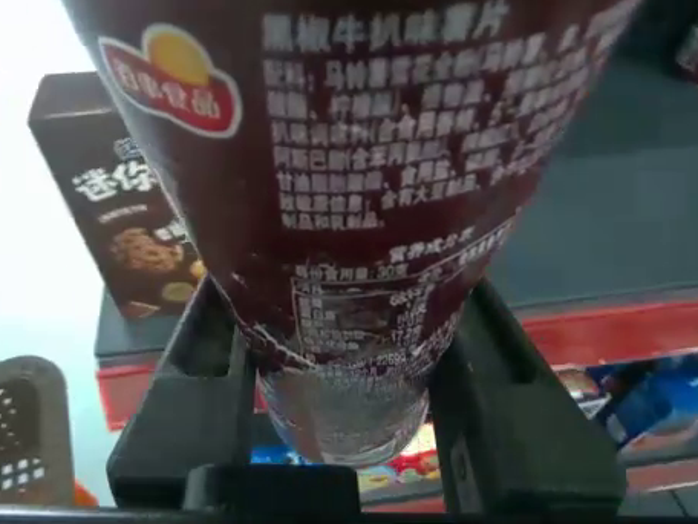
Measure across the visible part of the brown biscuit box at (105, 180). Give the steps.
True size ≈ 14.4 cm
Edge pixels: (51, 76), (174, 314)
Size in pixels = √((174 − 51)² + (314 − 76)²) = 268 px
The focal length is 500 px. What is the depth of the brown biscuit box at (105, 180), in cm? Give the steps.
Distance from the camera = focal length × true size ÷ size in pixels = 500 × 14.4 ÷ 268 = 26.9 cm
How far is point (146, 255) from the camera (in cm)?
26.9
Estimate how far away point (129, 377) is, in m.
0.284
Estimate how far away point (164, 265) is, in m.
0.277
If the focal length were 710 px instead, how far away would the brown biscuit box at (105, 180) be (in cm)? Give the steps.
Distance from the camera = focal length × true size ÷ size in pixels = 710 × 14.4 ÷ 268 = 38.1 cm
